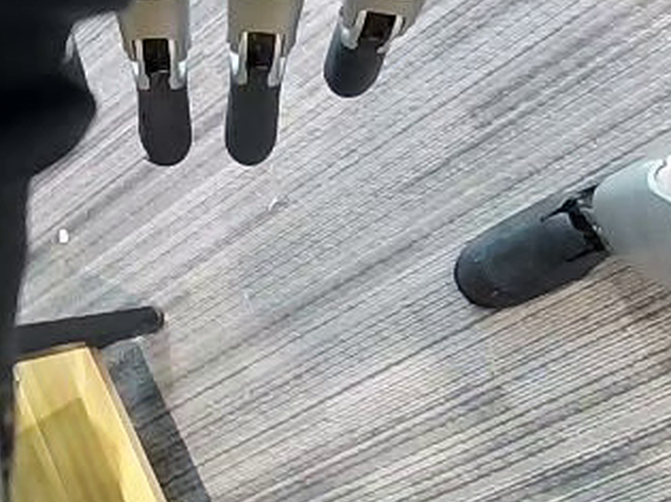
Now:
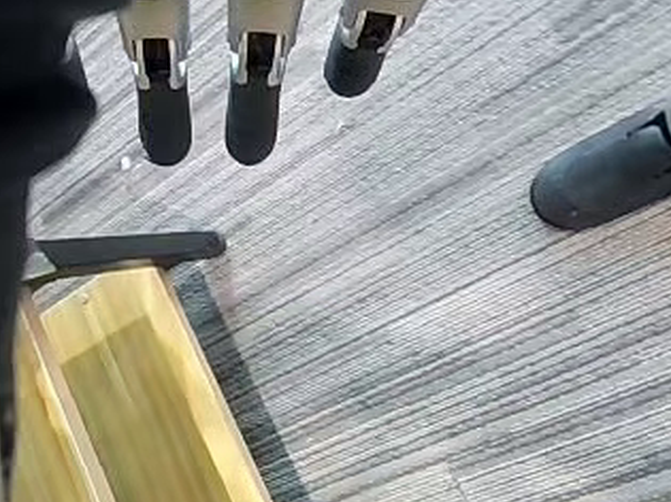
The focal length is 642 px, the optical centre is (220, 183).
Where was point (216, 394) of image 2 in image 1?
[149, 478]
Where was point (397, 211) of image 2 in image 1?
[330, 287]
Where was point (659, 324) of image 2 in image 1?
[581, 401]
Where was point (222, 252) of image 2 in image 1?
[160, 326]
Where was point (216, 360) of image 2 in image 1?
[153, 440]
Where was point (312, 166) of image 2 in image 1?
[247, 242]
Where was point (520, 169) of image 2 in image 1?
[444, 248]
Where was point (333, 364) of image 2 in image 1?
[271, 443]
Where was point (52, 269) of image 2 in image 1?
out of view
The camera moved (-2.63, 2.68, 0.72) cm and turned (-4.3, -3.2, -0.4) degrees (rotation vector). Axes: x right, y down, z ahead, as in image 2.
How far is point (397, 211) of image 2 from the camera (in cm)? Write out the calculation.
In image 1: (330, 287)
Lens distortion: small
Corrected for the turn = (330, 287) rotated by (4.3, 3.2, 0.4) degrees = (366, 240)
Shift in x = 366 - 397 = -31 px
Pixels from centre = 366 - 220 = 146 px
Depth = (focal length * move right - pixels from centre * move ahead) / shift = (642 * (-2.63) - 146 * 0.72) / (-31) = (-1688.46 - 105.12) / (-31) = -1793.58 / (-31) = 57.9 cm
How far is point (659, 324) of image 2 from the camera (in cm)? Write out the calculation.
In image 1: (581, 401)
Lens distortion: small
Corrected for the turn = (581, 401) rotated by (4.3, 3.2, 0.4) degrees = (619, 357)
Shift in x = 619 - 659 = -40 px
Pixels from centre = 619 - 220 = 399 px
Depth = (focal length * move right - pixels from centre * move ahead) / shift = (642 * (-2.63) - 399 * 0.72) / (-40) = (-1688.46 - 287.28) / (-40) = -1975.74 / (-40) = 49.4 cm
